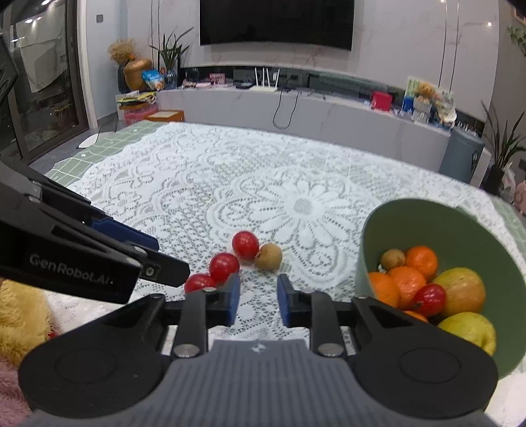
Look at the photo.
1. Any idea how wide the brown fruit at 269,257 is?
The physical width of the brown fruit at 269,257 comes out to 25 millimetres.
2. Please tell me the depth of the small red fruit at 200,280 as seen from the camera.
The distance between the lens and the small red fruit at 200,280 is 211 millimetres.
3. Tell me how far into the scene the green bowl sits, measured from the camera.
The range from the camera to the green bowl is 226 millimetres.
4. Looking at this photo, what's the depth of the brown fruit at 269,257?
The distance from the camera to the brown fruit at 269,257 is 242 millimetres.
